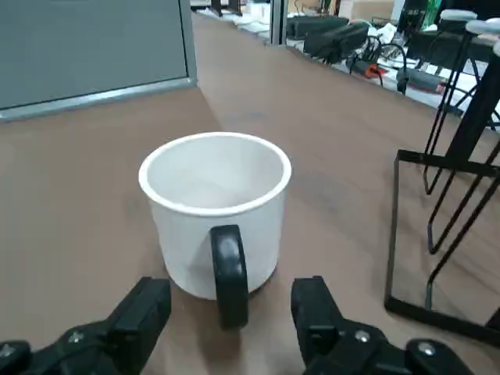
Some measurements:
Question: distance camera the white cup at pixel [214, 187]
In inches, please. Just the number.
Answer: 9.8

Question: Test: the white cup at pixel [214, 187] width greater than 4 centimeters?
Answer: yes

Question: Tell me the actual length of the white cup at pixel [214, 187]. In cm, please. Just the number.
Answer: 11.8

